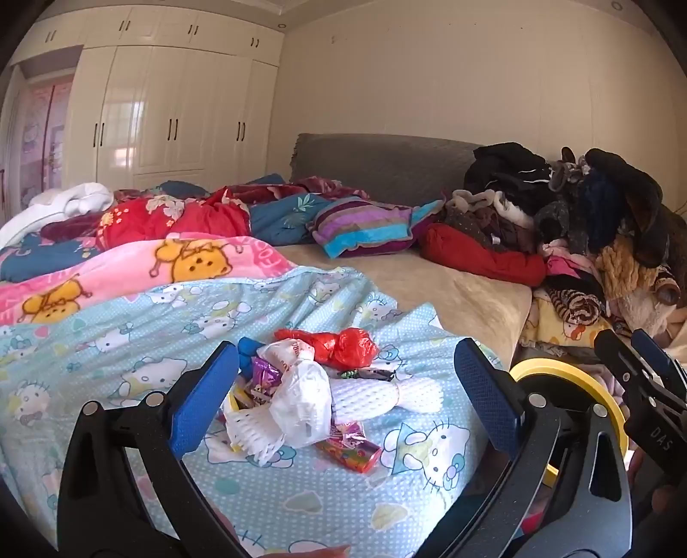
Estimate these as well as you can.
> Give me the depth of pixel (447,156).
1.47m
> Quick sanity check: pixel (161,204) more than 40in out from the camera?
nope
